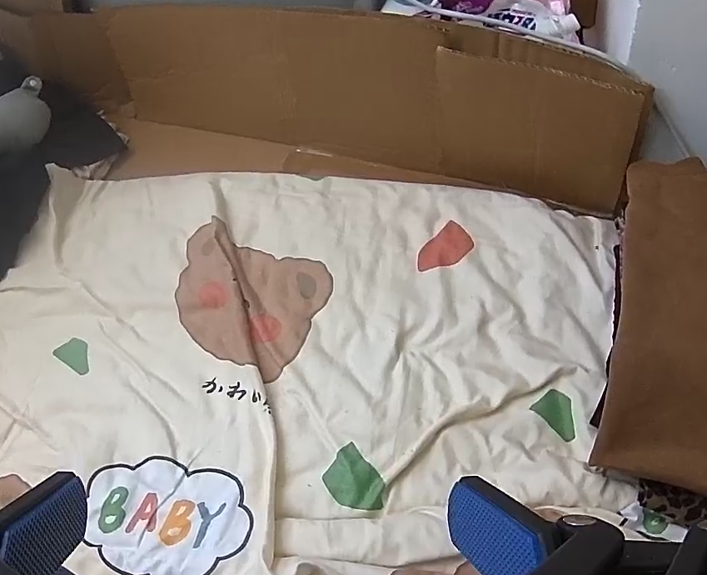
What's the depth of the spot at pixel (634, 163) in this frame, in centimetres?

61.5 cm

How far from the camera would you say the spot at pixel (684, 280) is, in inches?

20.6 in

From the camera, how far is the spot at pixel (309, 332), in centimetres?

64.3 cm

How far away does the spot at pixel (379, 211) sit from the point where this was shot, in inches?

29.2 in

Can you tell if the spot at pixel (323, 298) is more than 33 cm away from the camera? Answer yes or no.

Yes

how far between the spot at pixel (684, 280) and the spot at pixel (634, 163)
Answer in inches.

6.1 in

